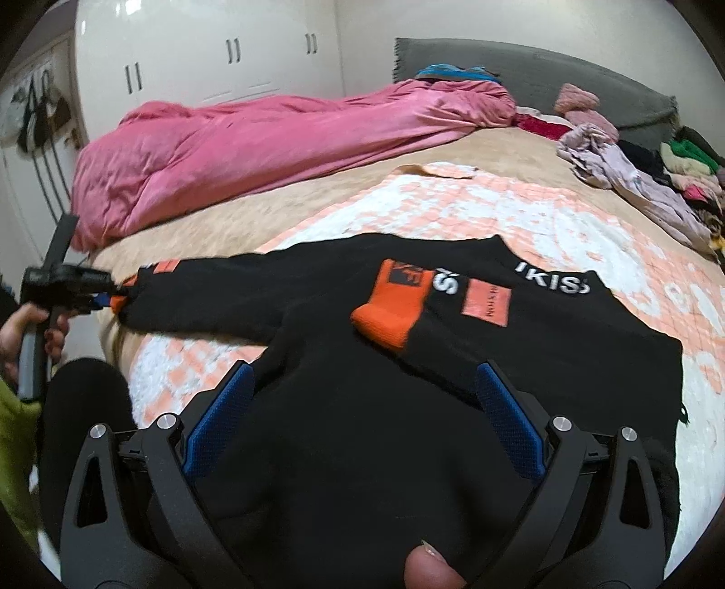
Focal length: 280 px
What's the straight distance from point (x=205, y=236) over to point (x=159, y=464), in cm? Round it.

around 44 cm

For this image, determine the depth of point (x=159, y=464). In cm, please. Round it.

around 5 cm

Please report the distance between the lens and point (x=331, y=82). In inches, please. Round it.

around 85 in

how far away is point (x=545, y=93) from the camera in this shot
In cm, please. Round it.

around 115 cm

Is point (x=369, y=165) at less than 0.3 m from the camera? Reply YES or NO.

NO

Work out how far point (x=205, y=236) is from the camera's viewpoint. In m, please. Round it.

around 0.41 m

